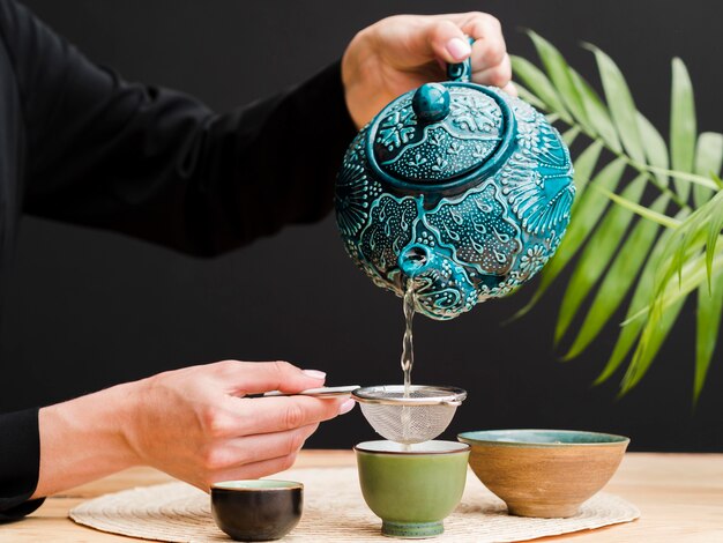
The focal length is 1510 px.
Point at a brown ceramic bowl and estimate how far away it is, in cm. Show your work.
Location: (543, 467)
Endpoints: (469, 462), (617, 467)
Apparent size = sqrt((617 - 469)**2 + (467 - 462)**2) = 148 px
True size ~ 10.6 cm
Distance from the camera = focal length * true size / apparent size = 1510 * 10.6 / 148 = 108.1 cm
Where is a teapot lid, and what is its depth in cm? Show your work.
Location: (441, 136)
Endpoints: (367, 155), (514, 119)
Apparent size = sqrt((514 - 367)**2 + (155 - 119)**2) = 151 px
True size ~ 10.1 cm
Distance from the camera = focal length * true size / apparent size = 1510 * 10.1 / 151 = 101.0 cm
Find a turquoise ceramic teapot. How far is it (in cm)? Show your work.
Location: (454, 194)
Endpoints: (355, 261), (553, 129)
Apparent size = sqrt((553 - 355)**2 + (261 - 129)**2) = 238 px
True size ~ 16.0 cm
Distance from the camera = focal length * true size / apparent size = 1510 * 16.0 / 238 = 101.5 cm
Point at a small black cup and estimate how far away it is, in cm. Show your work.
Location: (256, 508)
Endpoints: (211, 510), (303, 507)
Apparent size = sqrt((303 - 211)**2 + (510 - 507)**2) = 92 px
True size ~ 6.1 cm
Distance from the camera = focal length * true size / apparent size = 1510 * 6.1 / 92 = 100.1 cm
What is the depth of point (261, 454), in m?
1.08
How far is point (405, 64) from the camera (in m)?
1.30
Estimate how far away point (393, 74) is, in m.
1.33
